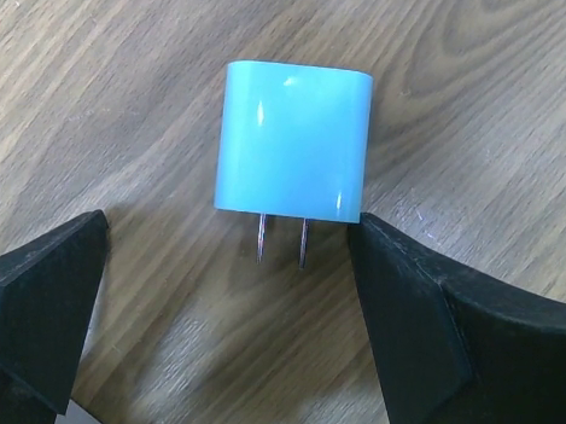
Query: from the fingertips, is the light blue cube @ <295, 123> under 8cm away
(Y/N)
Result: Y
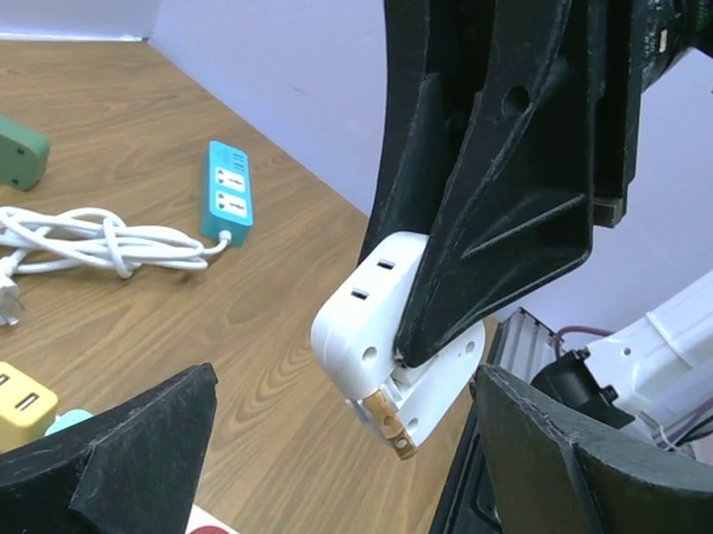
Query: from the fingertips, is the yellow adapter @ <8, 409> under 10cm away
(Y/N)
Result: N
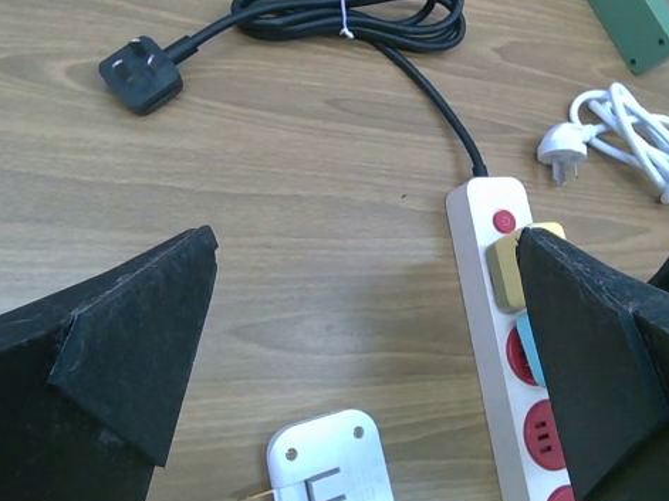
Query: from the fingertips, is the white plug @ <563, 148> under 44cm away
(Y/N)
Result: Y
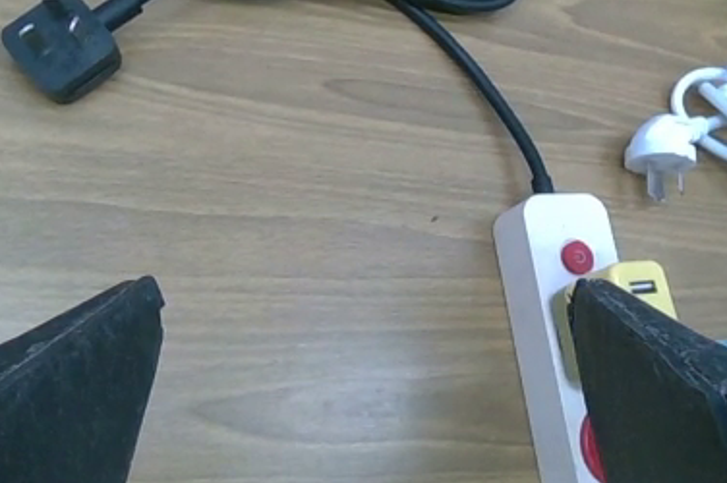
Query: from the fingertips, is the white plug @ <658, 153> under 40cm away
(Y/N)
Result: Y
